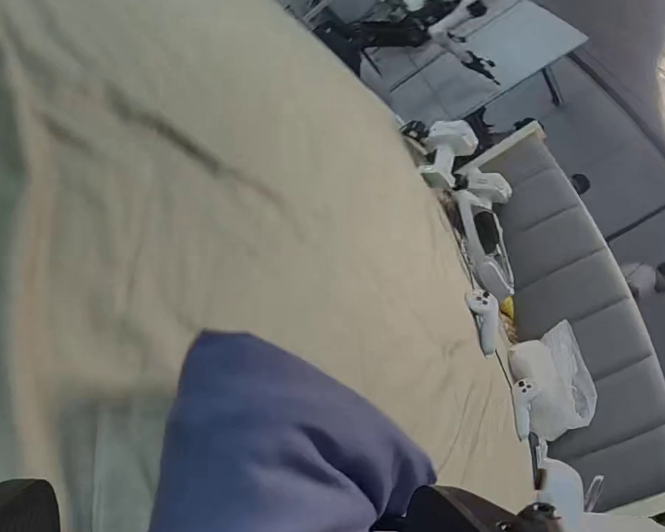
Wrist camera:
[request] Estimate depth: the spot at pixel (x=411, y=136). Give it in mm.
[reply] 1152
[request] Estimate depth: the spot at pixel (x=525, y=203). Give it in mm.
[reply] 1238
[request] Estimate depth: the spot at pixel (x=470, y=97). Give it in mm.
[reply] 2883
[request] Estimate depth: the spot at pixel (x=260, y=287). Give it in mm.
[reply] 280
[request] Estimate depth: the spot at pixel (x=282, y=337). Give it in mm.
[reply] 273
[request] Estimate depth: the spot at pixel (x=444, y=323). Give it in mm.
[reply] 602
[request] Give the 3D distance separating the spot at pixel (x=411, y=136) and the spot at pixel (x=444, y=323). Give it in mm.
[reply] 709
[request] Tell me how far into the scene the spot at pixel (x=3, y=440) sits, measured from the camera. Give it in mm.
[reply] 107
